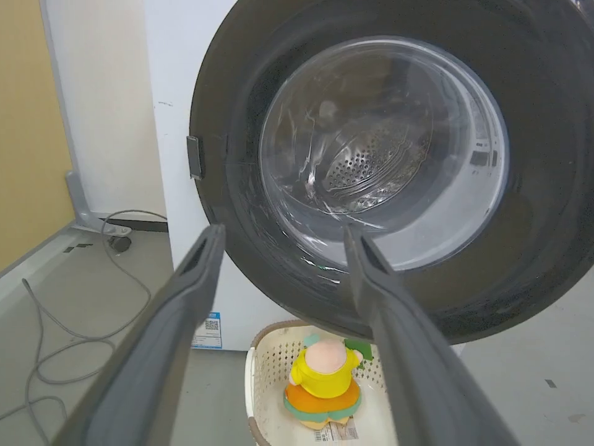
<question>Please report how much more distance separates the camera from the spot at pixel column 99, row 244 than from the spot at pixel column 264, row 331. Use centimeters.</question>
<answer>49.5</answer>
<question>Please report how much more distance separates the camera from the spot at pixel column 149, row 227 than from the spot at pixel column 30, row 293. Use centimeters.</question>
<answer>31.9</answer>
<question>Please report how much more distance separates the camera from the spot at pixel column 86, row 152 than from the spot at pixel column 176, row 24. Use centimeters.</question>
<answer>62.1</answer>
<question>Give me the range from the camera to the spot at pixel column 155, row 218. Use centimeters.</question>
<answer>111.9</answer>
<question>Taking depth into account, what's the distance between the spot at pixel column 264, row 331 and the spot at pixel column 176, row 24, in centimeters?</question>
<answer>50.2</answer>
